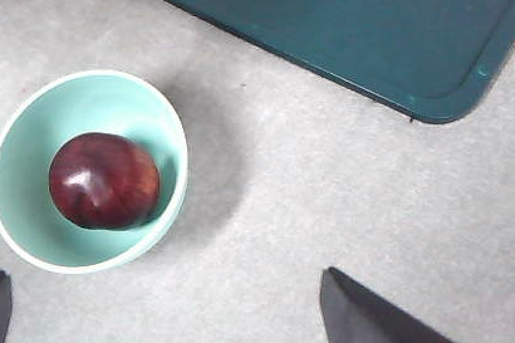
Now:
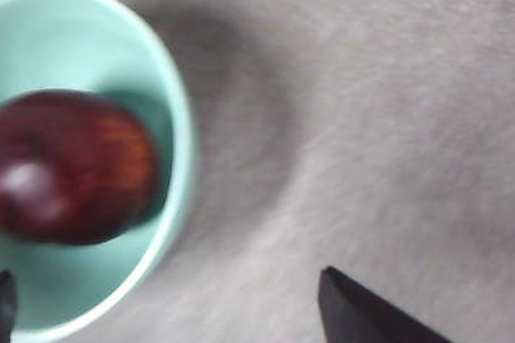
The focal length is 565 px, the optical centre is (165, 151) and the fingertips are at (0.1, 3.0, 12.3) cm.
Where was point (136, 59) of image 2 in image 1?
[151, 121]
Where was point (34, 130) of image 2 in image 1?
[95, 151]
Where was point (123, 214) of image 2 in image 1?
[140, 209]
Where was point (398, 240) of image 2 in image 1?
[301, 236]
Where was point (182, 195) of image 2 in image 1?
[179, 200]
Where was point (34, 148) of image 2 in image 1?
[96, 162]
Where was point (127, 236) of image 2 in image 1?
[135, 230]
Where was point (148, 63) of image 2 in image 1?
[159, 124]
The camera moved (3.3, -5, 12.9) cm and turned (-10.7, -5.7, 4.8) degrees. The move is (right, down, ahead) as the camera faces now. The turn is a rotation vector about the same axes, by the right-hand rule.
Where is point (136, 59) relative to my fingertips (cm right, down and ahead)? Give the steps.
Same point in image 1: (151, 121)
Lens distortion: small
Without the rotation = (151, 121) rotated by (10.7, 5.7, -4.8) degrees = (201, 12)
Shift in x = 201 − 136 = 65 px
Pixels from centre = 201 − 165 = 36 px
Depth = (focal length × move right − pixels from centre × move ahead) ÷ shift = (565 × 3.3 − 36 × 12.9) ÷ 65 = (1864.5 − 464.4) ÷ 65 = 1400.1 ÷ 65 = 21.5 cm
Right of the camera = (x − centre x) × depth ÷ focal length = (136 − 165) × 21.5 ÷ 565 = -1.1 cm
Down from the camera = (y − centre y) × depth ÷ focal length = (59 − 151) × 21.5 ÷ 565 = -3.5 cm
From the fingertips = (right, down, depth) − fingertips = (-1.1, -3.5, 21.5) − (0.1, 3.0, 12.3) = (-1.2, -6.5, 9.2) cm
If I closed now, would that point be between the fingertips? no
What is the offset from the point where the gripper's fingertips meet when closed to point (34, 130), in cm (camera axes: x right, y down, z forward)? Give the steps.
Same point in image 1: (95, 151)
Lens distortion: small
Without the rotation = (95, 151) rotated by (10.7, 5.7, -4.8) degrees = (147, 48)
Shift in x = 147 − 34 = 113 px
Pixels from centre = 147 − 165 = -18 px
Depth = (focal length × move right − pixels from centre × move ahead) ÷ shift = (565 × 3.3 − (-18) × 12.9) ÷ 113 = (1864.5 − (-232.2)) ÷ 113 = 2096.7 ÷ 113 = 18.6 cm
Right of the camera = (x − centre x) × depth ÷ focal length = (34 − 165) × 18.6 ÷ 565 = -4.3 cm
Down from the camera = (y − centre y) × depth ÷ focal length = (130 − 151) × 18.6 ÷ 565 = -0.7 cm
From the fingertips = (right, down, depth) − fingertips = (-4.3, -0.7, 18.6) − (0.1, 3.0, 12.3) = (-4.4, -3.7, 6.3) cm
If I closed now, would that point be between the fingertips? no
